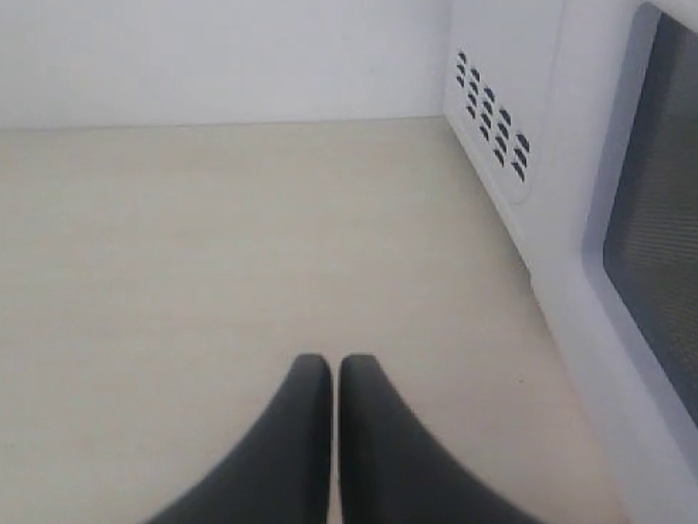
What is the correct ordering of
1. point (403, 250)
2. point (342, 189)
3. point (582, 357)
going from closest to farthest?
1. point (582, 357)
2. point (403, 250)
3. point (342, 189)

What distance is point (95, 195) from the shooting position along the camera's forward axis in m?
0.552

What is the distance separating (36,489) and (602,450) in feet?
0.872

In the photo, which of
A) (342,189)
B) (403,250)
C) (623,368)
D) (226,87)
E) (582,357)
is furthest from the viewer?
(226,87)

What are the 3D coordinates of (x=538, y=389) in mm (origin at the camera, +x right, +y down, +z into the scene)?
(100, 68, 374)

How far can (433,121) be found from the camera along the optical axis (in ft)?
2.172

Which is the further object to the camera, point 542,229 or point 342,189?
point 342,189

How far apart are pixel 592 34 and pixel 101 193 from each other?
389 millimetres

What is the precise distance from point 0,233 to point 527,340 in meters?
0.375

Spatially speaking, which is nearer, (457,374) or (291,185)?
(457,374)

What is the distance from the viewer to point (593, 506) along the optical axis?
31.6 cm

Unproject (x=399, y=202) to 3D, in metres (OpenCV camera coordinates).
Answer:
(0.039, -0.046, 0.538)

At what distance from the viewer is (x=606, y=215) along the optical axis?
1.099ft

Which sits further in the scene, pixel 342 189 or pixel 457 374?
pixel 342 189

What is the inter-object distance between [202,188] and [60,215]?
0.108 meters

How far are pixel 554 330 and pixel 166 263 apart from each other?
0.834 ft

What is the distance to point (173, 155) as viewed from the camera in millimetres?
610

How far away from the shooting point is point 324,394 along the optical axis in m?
0.100

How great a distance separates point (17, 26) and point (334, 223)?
32.9 centimetres

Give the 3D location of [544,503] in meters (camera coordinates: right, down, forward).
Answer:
(0.087, 0.107, 0.317)

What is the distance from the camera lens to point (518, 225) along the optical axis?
45.1 centimetres

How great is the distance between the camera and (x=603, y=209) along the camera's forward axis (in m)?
0.335

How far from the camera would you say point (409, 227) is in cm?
50.8
